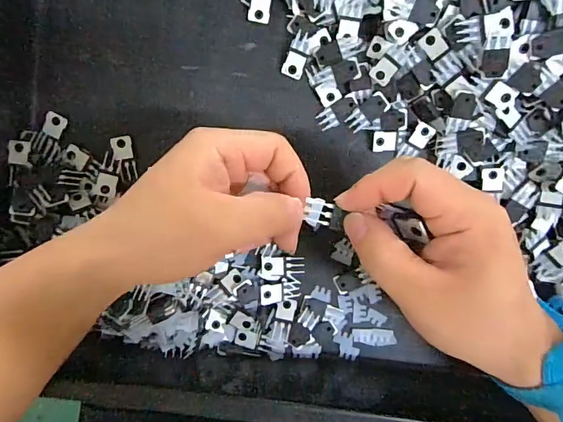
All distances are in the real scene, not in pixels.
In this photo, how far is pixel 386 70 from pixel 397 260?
6.13 inches

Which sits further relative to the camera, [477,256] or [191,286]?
[191,286]

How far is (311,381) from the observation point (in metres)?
0.336

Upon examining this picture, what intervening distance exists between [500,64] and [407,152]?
0.086 metres

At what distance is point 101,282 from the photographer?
20.3 cm

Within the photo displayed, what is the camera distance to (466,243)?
19.2 cm

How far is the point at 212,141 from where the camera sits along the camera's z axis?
211 mm

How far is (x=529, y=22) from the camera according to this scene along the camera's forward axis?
0.262 meters

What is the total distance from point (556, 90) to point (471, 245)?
0.511 feet

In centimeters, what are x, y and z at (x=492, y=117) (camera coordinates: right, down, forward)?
(14.9, -6.6, 28.9)

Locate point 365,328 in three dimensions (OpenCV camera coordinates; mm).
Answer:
(68, 96, 333)

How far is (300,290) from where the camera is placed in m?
0.332

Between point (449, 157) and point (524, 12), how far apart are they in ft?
0.340

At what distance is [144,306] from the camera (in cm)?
30.1

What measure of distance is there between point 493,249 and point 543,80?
0.491 feet

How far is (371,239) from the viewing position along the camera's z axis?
0.687 ft

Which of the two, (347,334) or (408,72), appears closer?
(408,72)

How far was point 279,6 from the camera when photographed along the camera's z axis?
1.002ft

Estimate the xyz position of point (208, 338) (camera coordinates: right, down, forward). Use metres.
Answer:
(-0.057, 0.099, 0.318)

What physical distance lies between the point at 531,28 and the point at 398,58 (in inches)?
3.25

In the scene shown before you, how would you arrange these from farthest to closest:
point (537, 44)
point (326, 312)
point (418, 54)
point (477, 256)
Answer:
point (326, 312)
point (418, 54)
point (537, 44)
point (477, 256)

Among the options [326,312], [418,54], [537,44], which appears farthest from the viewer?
[326,312]
